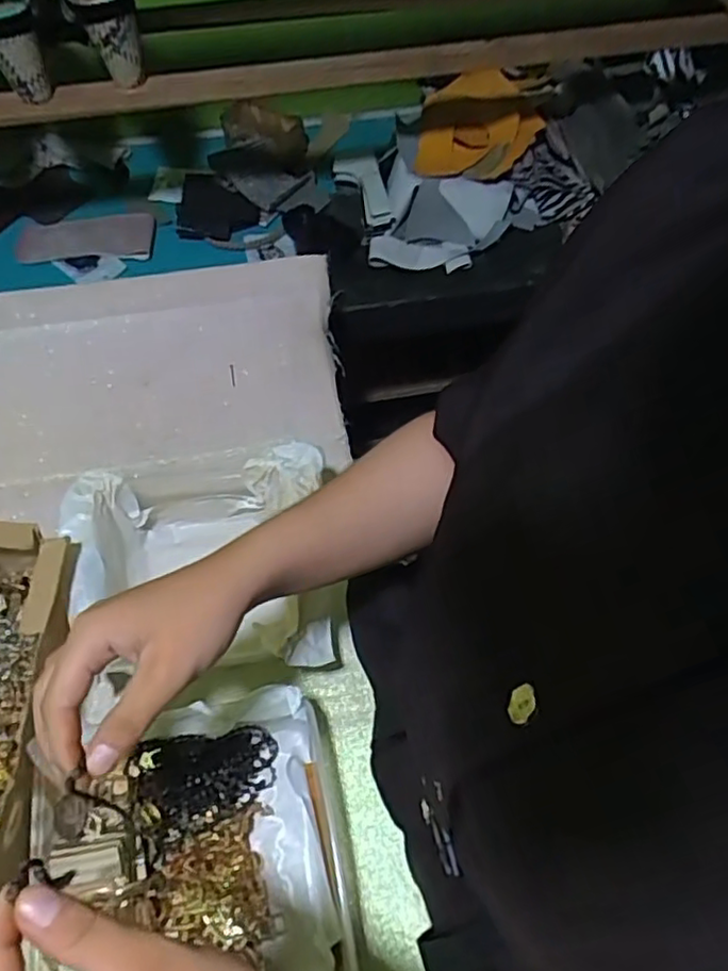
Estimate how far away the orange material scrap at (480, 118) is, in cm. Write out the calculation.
Opposite edges: (419, 123), (546, 123)
Physical size ≈ 17.5 cm
Apparent size = 546 - 419 = 127 px
Focal length ≈ 680 px
Distance from the camera = focal length * physical size / apparent size = 680 * 17.5 / 127 = 93.7 cm
